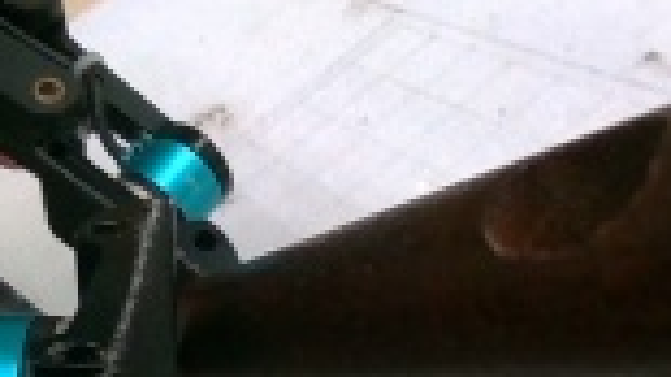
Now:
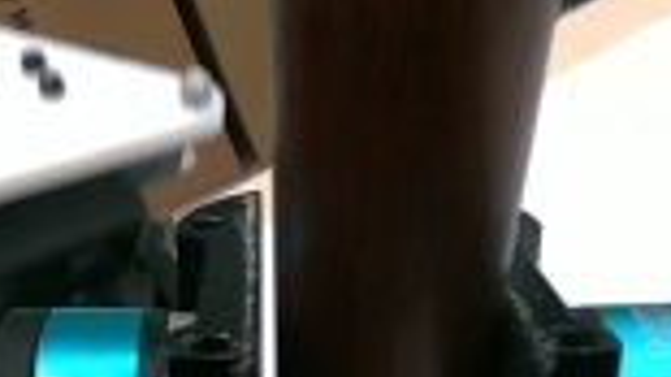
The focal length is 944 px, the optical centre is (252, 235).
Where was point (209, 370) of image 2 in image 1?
on the gripper
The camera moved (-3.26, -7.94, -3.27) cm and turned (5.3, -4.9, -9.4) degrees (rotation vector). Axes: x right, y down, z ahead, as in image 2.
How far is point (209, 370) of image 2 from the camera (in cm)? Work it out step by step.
In image 1: it moves with the camera, so can't triangulate
Estimated depth ≈ 7.6 cm
